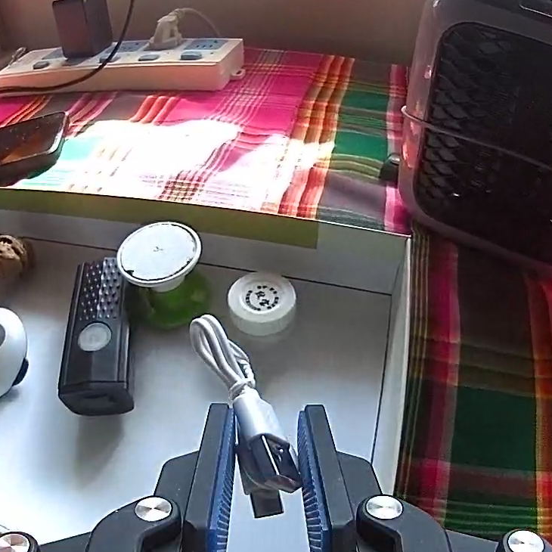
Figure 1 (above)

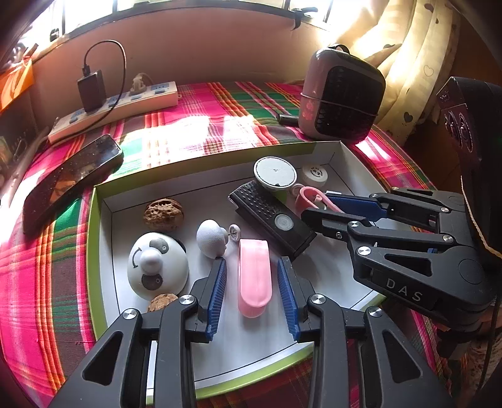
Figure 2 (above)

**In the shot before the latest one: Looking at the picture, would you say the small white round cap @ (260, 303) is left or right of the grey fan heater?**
Left

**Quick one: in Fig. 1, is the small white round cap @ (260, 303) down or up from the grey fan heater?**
Down

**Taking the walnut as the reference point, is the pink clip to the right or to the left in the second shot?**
Right

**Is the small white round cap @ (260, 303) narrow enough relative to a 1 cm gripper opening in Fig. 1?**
Nope

